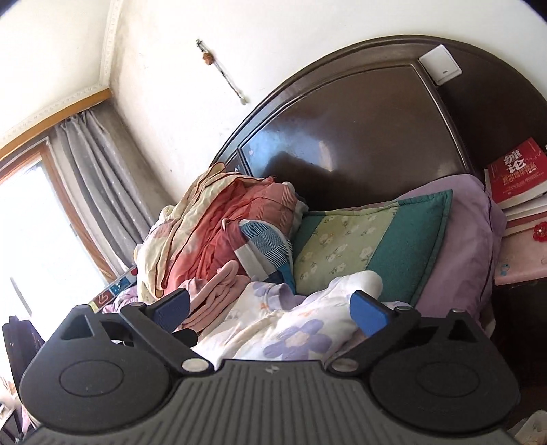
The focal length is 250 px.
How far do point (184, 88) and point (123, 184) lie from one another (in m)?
1.068

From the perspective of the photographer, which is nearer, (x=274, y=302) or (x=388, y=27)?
(x=274, y=302)

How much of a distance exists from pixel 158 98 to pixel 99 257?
1.251 meters

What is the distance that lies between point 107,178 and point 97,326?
211.9 cm

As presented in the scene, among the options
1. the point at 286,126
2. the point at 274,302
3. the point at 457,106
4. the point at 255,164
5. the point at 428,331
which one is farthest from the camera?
the point at 255,164

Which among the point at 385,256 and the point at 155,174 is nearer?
the point at 385,256

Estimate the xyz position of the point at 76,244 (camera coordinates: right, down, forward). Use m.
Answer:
(-1.580, 0.106, 1.636)

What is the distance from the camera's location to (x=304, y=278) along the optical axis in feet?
1.855

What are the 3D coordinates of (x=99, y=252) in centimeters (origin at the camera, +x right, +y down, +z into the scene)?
(-131.6, 16.4, 165.0)

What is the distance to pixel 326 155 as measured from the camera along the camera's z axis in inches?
28.13

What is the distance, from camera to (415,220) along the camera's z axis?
37.8 cm

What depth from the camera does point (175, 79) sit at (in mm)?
1111

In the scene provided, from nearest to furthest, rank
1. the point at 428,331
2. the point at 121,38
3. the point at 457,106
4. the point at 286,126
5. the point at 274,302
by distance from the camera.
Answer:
the point at 428,331 → the point at 274,302 → the point at 457,106 → the point at 286,126 → the point at 121,38

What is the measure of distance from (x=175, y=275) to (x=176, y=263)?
0.033 metres

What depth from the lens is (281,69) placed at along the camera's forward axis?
2.463 ft

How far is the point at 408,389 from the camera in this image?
0.043 metres

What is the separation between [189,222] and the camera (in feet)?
2.289

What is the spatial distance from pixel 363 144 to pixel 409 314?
618mm

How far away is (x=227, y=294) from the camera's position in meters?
0.403

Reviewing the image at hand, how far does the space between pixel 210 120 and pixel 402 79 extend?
93.1 cm

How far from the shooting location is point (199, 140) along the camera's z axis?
1.284m

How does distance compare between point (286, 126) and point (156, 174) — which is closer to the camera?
point (286, 126)

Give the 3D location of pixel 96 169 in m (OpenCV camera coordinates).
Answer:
(-1.390, -0.497, 1.657)
